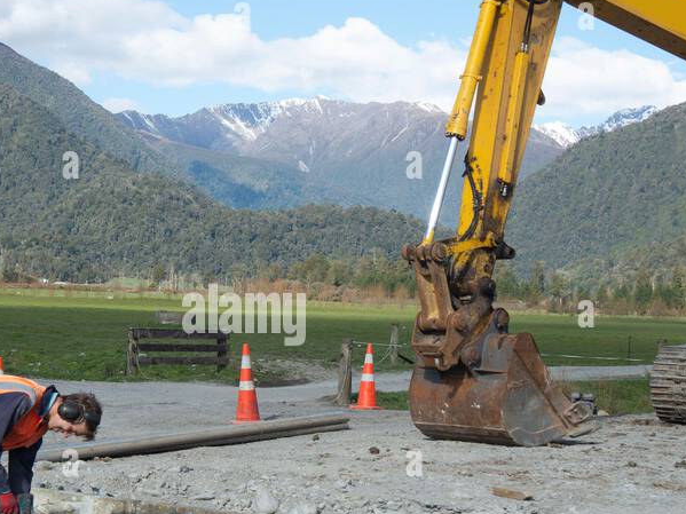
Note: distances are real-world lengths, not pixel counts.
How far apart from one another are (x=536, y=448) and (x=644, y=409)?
875 cm

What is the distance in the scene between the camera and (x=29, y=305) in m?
75.9

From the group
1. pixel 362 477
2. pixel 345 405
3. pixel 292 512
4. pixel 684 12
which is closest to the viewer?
pixel 292 512

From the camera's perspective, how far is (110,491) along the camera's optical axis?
11.7 meters

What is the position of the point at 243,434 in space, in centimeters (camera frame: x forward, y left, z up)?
(1530, 110, -197)

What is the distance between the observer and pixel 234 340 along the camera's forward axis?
142 ft

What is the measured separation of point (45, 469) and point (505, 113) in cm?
596

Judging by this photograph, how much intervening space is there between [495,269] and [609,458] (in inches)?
95.8

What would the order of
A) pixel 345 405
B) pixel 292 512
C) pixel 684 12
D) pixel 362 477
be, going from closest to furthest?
pixel 292 512 → pixel 362 477 → pixel 684 12 → pixel 345 405

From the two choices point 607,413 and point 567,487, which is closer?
point 567,487

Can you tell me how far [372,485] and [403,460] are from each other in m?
1.82

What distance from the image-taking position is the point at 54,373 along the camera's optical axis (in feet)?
85.1

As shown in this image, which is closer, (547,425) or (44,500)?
(44,500)

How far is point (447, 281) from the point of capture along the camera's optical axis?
14.2 meters

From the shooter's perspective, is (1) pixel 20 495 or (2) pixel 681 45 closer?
(1) pixel 20 495

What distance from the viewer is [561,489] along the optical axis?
1199cm

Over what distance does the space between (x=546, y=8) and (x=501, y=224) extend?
237 cm

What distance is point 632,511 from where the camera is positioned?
10.9 meters

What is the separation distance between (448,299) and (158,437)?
337 centimetres

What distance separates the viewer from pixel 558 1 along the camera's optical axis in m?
15.2

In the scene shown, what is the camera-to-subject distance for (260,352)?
122 feet

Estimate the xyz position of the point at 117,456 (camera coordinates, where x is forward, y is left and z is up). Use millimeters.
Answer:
(13366, 2204, -1944)

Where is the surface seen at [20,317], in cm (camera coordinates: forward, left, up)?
(5652, 1332, -248)
